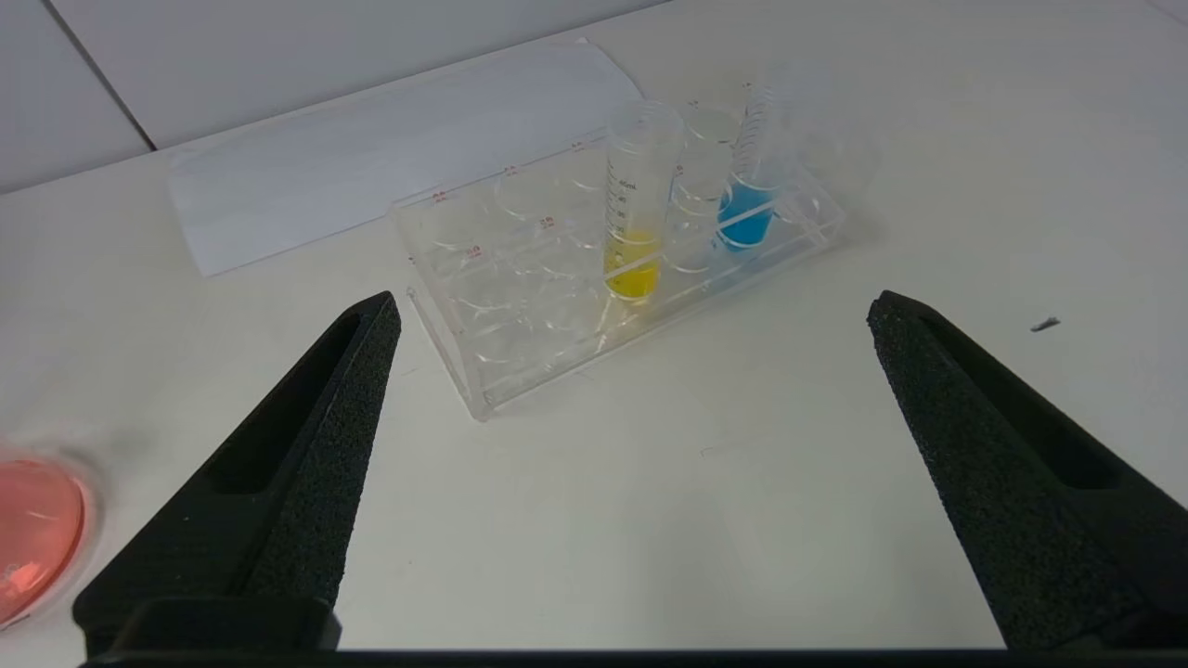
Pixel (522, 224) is 2.8in above the table.
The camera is 11.2in above the table.
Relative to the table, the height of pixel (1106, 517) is 8.6in.
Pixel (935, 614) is 0.0in above the table.
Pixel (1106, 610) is 8.6in above the table.
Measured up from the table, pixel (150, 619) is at 8.6in.
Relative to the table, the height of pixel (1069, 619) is 8.4in.
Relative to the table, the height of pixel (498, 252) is 2.8in.
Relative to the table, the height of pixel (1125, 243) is 0.0in.
